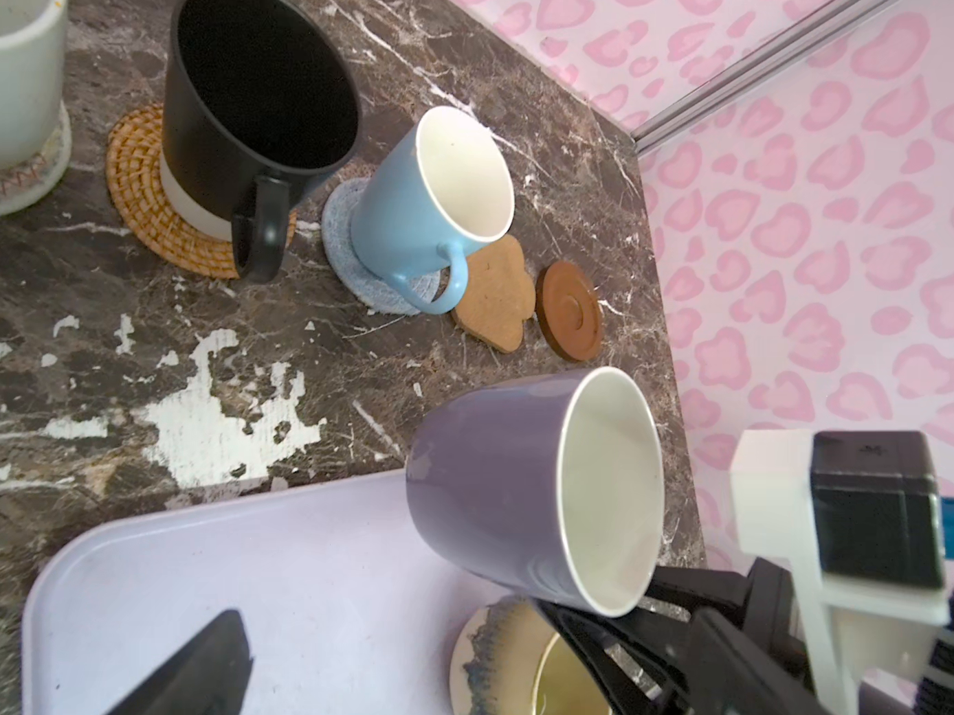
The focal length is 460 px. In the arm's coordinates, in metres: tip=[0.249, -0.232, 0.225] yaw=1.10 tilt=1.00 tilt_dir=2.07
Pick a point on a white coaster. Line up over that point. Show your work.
White coaster: pixel (0, 194)
Going straight down, the gripper lands at: (192, 574)
Offset right in the image ~ -0.109 m
Offset up in the image ~ 0.166 m
Image right, in the arm's axes = (cos(yaw), sin(yaw)) = (cos(1.10), sin(1.10)) = (0.454, 0.891)
Image up, in the arm's axes = (-sin(yaw), cos(yaw)) = (-0.891, 0.454)
Move = offset right * image right + offset up * image up = -0.109 * (0.454, 0.891) + 0.166 * (-0.891, 0.454) = (-0.197, -0.022) m
Target = tip + move = (0.249, -0.232) + (-0.197, -0.022) = (0.052, -0.254) m
Length of the move = sqrt((-0.197)**2 + (-0.022)**2) = 0.198 m
Lined up before the move (within 0.02 m)? 0.198 >= 0.02, so no
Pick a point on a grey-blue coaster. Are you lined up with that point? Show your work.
Grey-blue coaster: pixel (341, 224)
Going straight down, the gripper lands at: (192, 574)
Offset right in the image ~ 0.064 m
Offset up in the image ~ 0.225 m
Image right, in the arm's axes = (cos(yaw), sin(yaw)) = (cos(1.10), sin(1.10)) = (0.454, 0.891)
Image up, in the arm's axes = (-sin(yaw), cos(yaw)) = (-0.891, 0.454)
Move = offset right * image right + offset up * image up = 0.064 * (0.454, 0.891) + 0.225 * (-0.891, 0.454) = (-0.171, 0.159) m
Target = tip + move = (0.249, -0.232) + (-0.171, 0.159) = (0.078, -0.073) m
Length of the move = sqrt((-0.171)**2 + 0.159**2) = 0.233 m
Lined up (within 0.02 m)? 0.233 >= 0.02, so no
